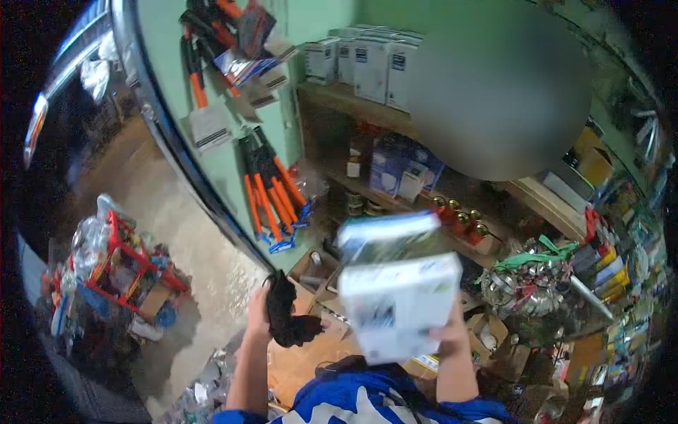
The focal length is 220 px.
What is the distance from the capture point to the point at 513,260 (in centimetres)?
53.0

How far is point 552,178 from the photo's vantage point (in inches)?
15.16

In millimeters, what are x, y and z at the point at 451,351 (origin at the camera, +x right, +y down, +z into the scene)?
(183, 241, 308)

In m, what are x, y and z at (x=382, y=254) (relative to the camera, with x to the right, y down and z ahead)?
(0.036, 0.041, 0.237)

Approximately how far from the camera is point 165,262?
1387 millimetres

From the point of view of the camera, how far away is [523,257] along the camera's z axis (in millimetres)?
491

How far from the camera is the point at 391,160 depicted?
0.700 metres

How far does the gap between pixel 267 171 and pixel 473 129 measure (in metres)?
0.642

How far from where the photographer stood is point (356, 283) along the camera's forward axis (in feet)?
0.697

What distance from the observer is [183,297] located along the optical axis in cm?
136.2

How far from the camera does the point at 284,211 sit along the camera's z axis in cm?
85.9

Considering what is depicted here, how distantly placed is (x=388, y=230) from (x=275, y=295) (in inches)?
10.09

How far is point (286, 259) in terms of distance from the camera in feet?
3.592

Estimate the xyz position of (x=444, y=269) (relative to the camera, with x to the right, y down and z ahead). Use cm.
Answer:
(9.6, 5.3, 20.5)

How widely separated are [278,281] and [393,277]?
0.867 feet
